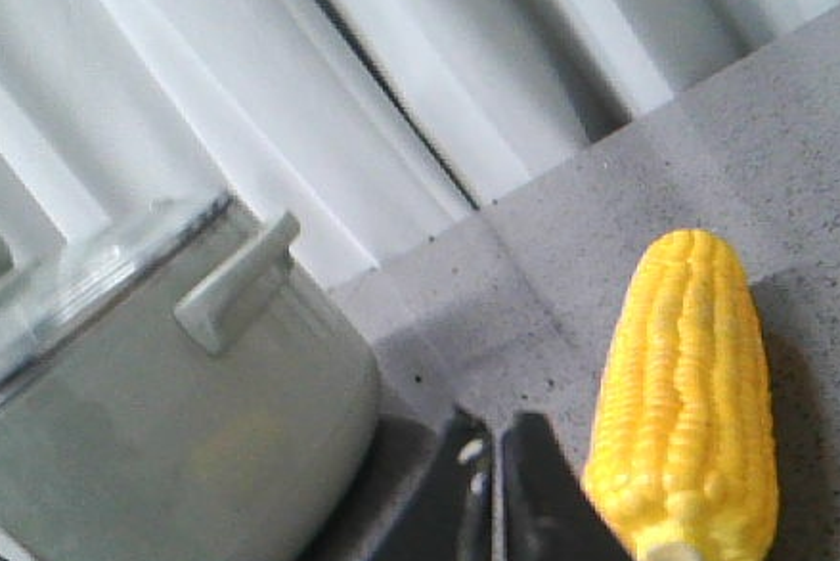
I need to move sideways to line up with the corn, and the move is 0.045 metres to the right.
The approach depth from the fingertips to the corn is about 0.086 metres.
